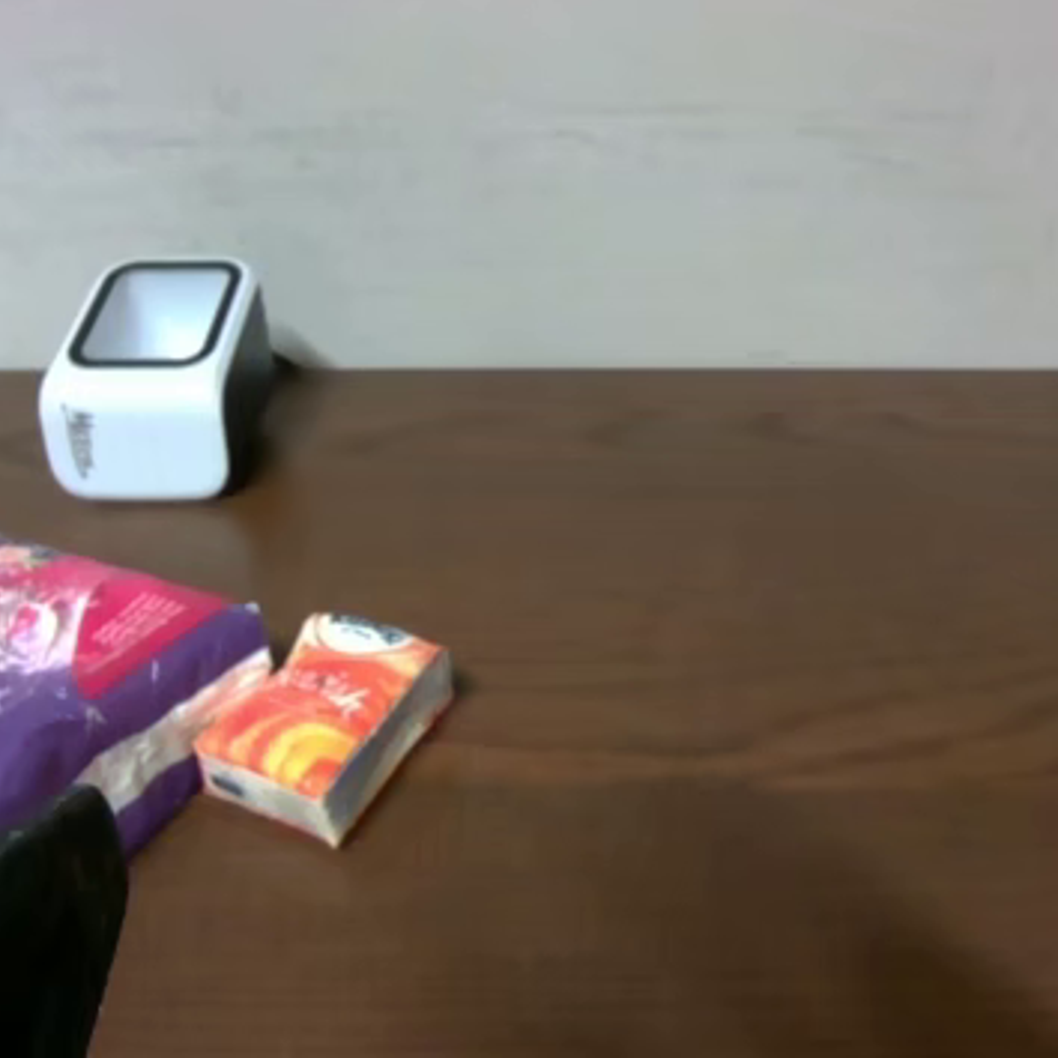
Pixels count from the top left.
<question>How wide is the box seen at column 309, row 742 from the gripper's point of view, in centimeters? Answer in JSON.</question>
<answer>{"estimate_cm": 4.8}</answer>
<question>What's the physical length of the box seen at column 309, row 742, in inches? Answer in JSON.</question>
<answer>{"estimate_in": 2.8}</answer>
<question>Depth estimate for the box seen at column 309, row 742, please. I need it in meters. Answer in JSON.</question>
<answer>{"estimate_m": 0.293}</answer>
